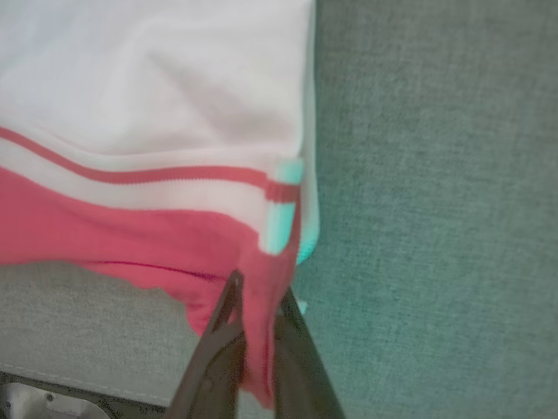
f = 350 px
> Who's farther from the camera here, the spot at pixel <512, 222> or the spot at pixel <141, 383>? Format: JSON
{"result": "spot at pixel <141, 383>"}
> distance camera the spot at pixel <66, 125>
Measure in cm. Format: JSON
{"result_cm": 11.7}
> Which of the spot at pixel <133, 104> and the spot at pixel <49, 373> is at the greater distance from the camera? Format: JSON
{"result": "spot at pixel <49, 373>"}
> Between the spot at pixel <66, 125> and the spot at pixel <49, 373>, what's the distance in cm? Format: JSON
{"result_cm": 11.2}
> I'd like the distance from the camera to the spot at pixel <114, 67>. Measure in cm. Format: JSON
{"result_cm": 11.8}
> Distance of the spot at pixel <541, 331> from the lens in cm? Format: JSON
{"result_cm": 11.4}
